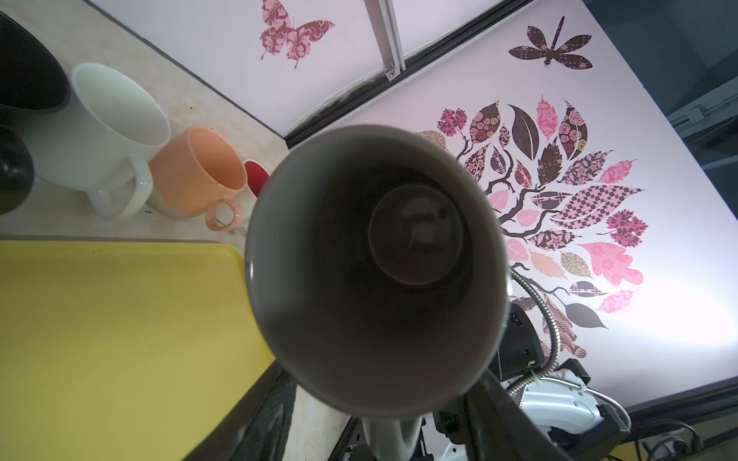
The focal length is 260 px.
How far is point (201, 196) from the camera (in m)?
0.32
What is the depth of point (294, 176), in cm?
7.4
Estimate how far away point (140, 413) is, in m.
0.23
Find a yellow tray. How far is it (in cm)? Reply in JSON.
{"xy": [134, 352], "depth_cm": 24.5}
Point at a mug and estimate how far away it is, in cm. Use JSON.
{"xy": [198, 171], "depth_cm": 29.7}
